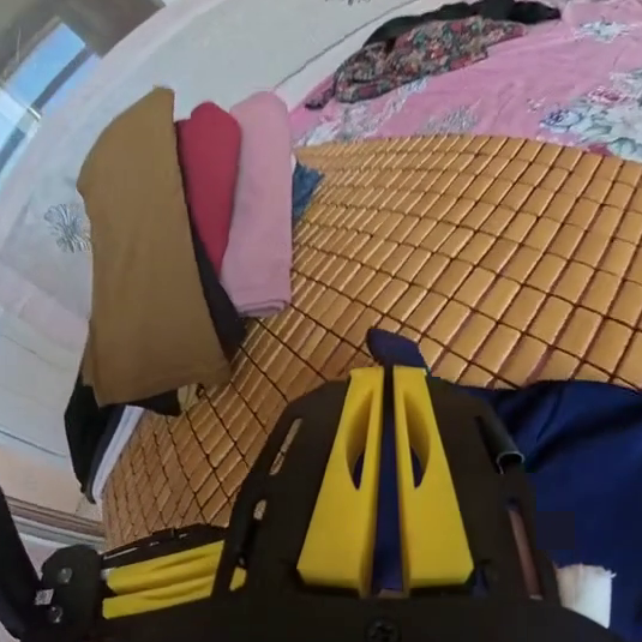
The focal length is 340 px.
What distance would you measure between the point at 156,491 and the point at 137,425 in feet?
0.529

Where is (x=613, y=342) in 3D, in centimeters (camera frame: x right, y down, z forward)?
(18.4, 0.8, 16.0)

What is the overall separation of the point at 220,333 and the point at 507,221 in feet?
0.968

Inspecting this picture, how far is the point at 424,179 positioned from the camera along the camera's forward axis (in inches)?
14.35

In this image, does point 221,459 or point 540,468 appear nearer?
point 540,468

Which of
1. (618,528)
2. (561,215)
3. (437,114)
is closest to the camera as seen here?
(618,528)

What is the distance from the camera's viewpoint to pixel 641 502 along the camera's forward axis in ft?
0.338

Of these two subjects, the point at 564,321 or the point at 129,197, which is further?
the point at 129,197

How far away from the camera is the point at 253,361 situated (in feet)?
1.242

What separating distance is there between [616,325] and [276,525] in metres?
0.229

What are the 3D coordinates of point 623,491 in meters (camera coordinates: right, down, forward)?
(0.156, 0.086, 0.112)

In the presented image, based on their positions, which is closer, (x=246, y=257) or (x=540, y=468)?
(x=540, y=468)

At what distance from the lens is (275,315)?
0.392 meters

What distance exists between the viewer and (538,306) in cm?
20.8

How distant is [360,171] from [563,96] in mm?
305

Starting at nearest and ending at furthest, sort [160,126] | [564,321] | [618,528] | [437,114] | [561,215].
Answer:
[618,528]
[564,321]
[561,215]
[160,126]
[437,114]

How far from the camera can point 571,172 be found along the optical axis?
251mm

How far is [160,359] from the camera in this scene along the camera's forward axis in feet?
1.188

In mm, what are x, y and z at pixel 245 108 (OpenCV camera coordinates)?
(-108, -278, 401)

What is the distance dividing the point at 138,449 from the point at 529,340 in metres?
0.539

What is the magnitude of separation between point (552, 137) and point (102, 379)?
0.605 meters

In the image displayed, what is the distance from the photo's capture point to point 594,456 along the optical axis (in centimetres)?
12.9

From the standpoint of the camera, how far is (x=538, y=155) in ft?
0.938
